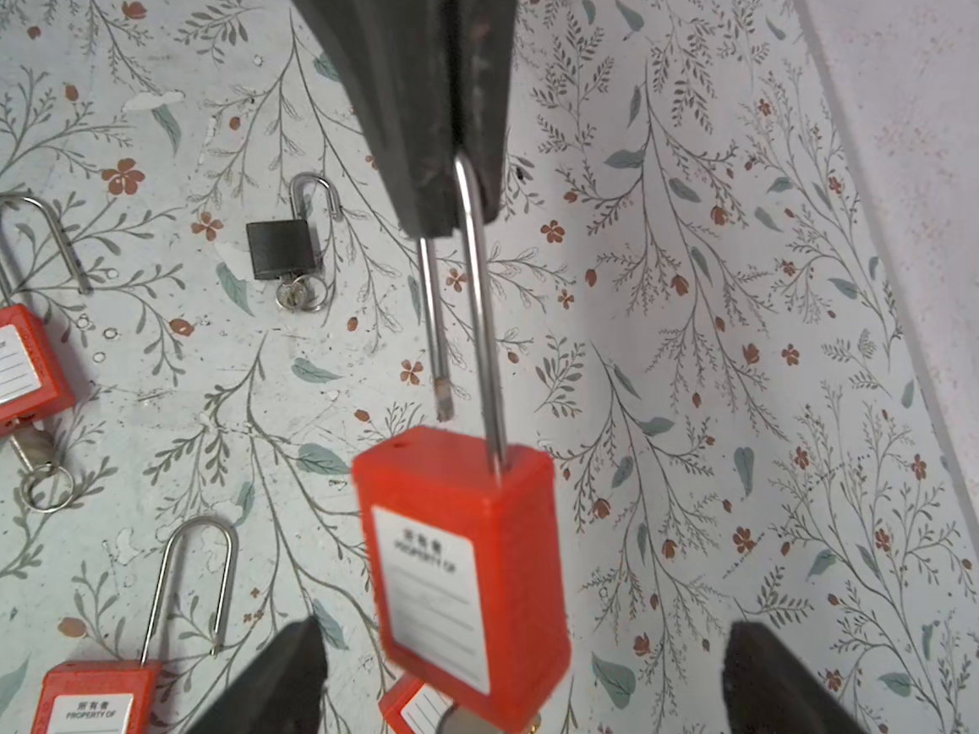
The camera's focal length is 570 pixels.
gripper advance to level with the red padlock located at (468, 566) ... 1.0 cm.
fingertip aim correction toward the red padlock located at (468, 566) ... 0.9 cm left, 0.8 cm up.
